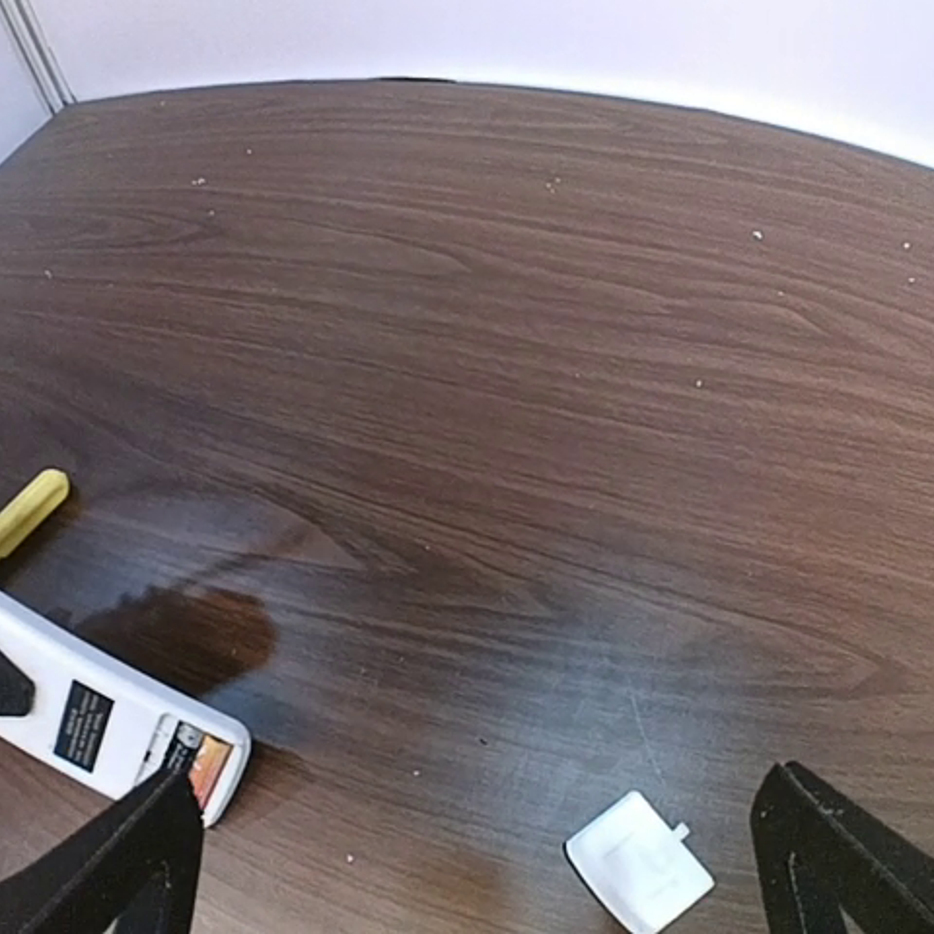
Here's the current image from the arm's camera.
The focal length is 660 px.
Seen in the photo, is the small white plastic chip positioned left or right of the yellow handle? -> right
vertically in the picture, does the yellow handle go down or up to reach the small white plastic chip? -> down
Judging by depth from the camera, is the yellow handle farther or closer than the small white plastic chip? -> farther
